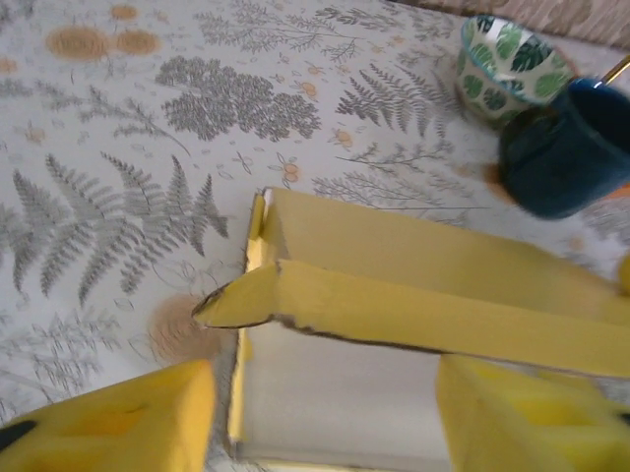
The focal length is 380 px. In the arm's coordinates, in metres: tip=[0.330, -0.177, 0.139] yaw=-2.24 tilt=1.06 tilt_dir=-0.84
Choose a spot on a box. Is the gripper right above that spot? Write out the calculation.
Box: at (413, 310)
Where the gripper would land: (253, 432)
Error right in the picture: about 0.026 m
Error up in the picture: about 0.020 m
Picture right, in the arm's axes = (cos(yaw), sin(yaw)) = (cos(-2.24), sin(-2.24)) = (-0.620, -0.784)
Picture up, in the arm's axes = (-sin(yaw), cos(yaw)) = (0.784, -0.620)
Move = error right * picture right + error up * picture up = 0.026 * (-0.620, -0.784) + 0.020 * (0.784, -0.620) = (0.000, -0.033) m
Target = tip + move = (0.330, -0.177) + (0.000, -0.033) = (0.330, -0.210) m
Distance to move = sqrt(0.000^2 + (-0.033)^2) = 0.033 m
Lined up (within 0.02 m)? 0.033 >= 0.02, so no
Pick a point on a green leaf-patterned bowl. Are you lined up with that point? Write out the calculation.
Green leaf-patterned bowl: at (507, 59)
Where the gripper would land: (253, 432)
Error right in the picture: about 0.229 m
Error up in the picture: about 0.353 m
Picture right, in the arm's axes = (cos(yaw), sin(yaw)) = (cos(-2.24), sin(-2.24)) = (-0.620, -0.784)
Picture up, in the arm's axes = (-sin(yaw), cos(yaw)) = (0.784, -0.620)
Move = error right * picture right + error up * picture up = 0.229 * (-0.620, -0.784) + 0.353 * (0.784, -0.620) = (0.135, -0.398) m
Target = tip + move = (0.330, -0.177) + (0.135, -0.398) = (0.465, -0.575) m
Distance to move = sqrt(0.135^2 + (-0.398)^2) = 0.420 m
Lined up (within 0.02 m)? 0.420 >= 0.02, so no
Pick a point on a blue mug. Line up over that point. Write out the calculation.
Blue mug: at (566, 147)
Where the gripper would land: (253, 432)
Error right in the picture: about 0.202 m
Error up in the picture: about 0.186 m
Picture right, in the arm's axes = (cos(yaw), sin(yaw)) = (cos(-2.24), sin(-2.24)) = (-0.620, -0.784)
Picture up, in the arm's axes = (-sin(yaw), cos(yaw)) = (0.784, -0.620)
Move = error right * picture right + error up * picture up = 0.202 * (-0.620, -0.784) + 0.186 * (0.784, -0.620) = (0.021, -0.274) m
Target = tip + move = (0.330, -0.177) + (0.021, -0.274) = (0.351, -0.451) m
Distance to move = sqrt(0.021^2 + (-0.274)^2) = 0.275 m
Already lined up (within 0.02 m)? 0.275 >= 0.02, so no
